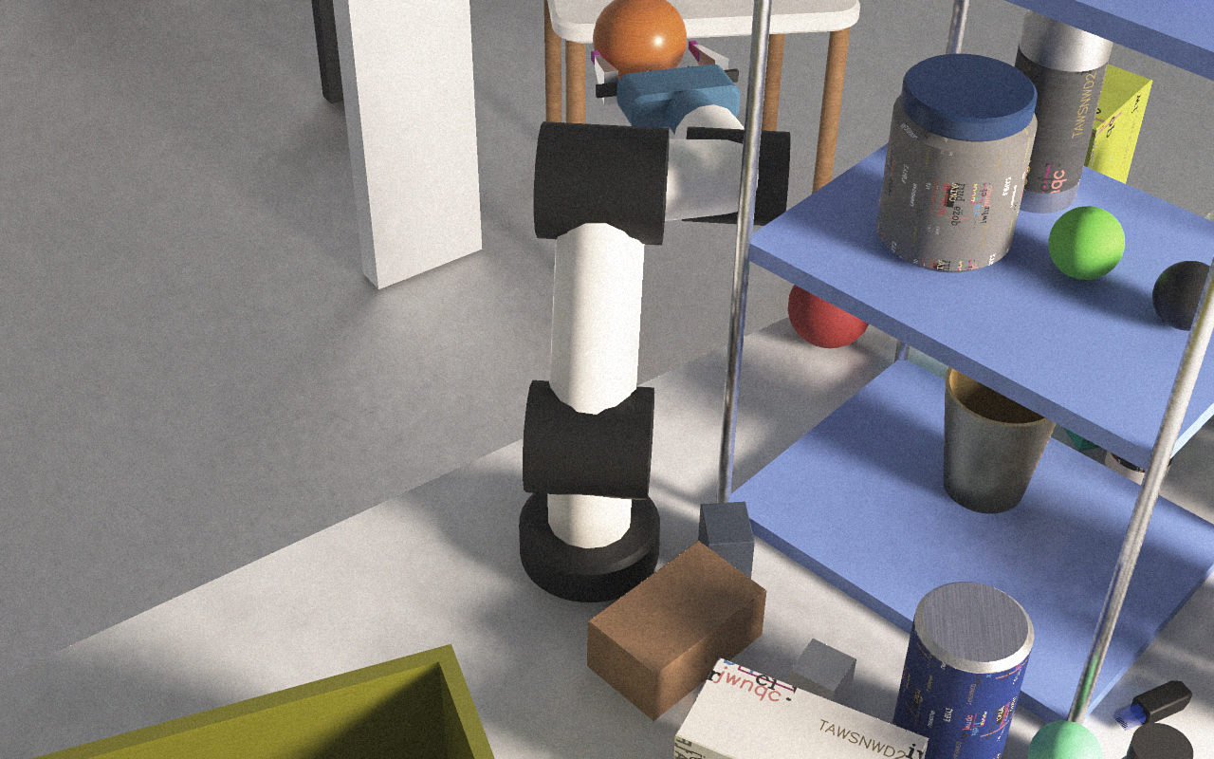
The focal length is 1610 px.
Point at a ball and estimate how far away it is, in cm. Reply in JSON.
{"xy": [1086, 243], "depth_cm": 91.7}
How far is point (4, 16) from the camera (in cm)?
317.4
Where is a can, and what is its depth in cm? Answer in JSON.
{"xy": [964, 670], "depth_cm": 87.5}
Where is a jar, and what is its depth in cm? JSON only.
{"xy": [957, 162], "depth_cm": 89.4}
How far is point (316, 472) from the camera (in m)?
2.210
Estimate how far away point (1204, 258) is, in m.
0.963
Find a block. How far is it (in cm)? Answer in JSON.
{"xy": [728, 533], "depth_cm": 106.2}
